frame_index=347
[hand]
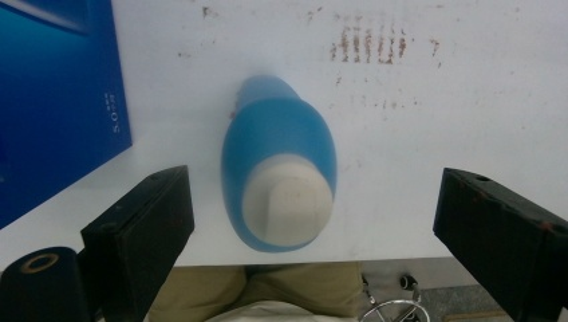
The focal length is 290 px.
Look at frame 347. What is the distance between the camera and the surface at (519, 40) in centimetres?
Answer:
29.1 cm.
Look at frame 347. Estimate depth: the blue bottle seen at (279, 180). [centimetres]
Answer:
9.3 cm.
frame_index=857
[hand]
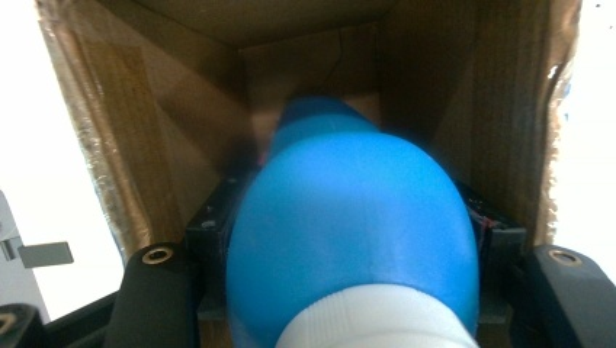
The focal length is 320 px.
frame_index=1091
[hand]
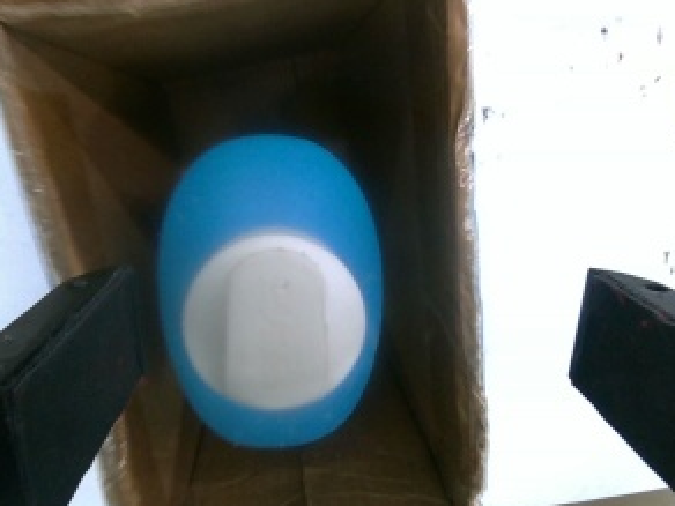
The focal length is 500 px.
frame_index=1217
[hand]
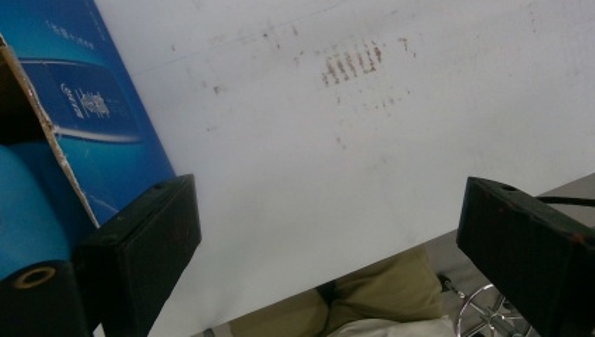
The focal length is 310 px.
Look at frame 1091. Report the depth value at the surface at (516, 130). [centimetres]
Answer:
29.9 cm.
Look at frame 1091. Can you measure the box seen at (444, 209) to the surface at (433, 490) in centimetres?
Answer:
8.7 cm.
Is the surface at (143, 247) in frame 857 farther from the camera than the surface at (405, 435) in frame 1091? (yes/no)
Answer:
No.
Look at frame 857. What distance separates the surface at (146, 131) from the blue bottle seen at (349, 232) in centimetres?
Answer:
7.2 cm.
